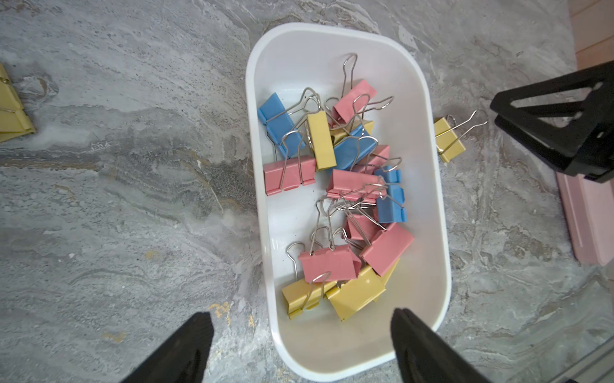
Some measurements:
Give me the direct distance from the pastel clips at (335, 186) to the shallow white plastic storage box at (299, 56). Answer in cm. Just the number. 10.5
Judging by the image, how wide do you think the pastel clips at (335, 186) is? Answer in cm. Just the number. 2.6
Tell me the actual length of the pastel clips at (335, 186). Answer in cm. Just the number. 5.5
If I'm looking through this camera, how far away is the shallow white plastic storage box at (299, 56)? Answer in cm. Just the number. 17.7
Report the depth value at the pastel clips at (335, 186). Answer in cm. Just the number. 19.1
